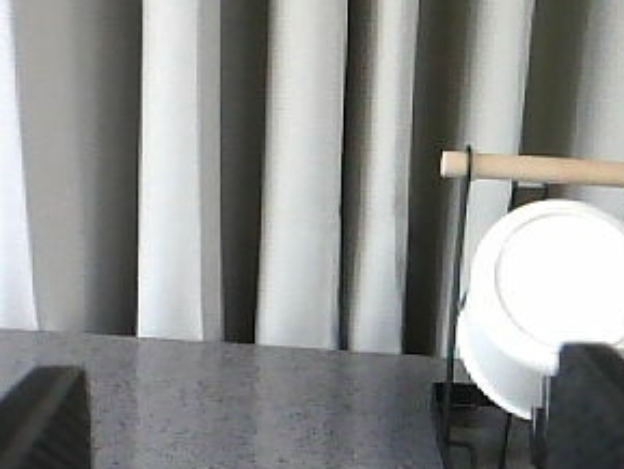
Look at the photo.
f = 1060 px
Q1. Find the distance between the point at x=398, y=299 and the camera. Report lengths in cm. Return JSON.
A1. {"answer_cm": 73.5}

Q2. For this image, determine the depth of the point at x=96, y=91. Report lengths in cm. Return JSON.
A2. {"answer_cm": 71.1}

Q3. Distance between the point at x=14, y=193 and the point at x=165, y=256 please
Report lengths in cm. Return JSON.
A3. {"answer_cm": 10.8}

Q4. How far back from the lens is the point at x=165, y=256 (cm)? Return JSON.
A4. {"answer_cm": 73.3}

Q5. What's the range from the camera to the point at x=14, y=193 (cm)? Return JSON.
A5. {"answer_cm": 70.8}

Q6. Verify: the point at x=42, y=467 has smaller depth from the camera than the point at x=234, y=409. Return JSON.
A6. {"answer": true}

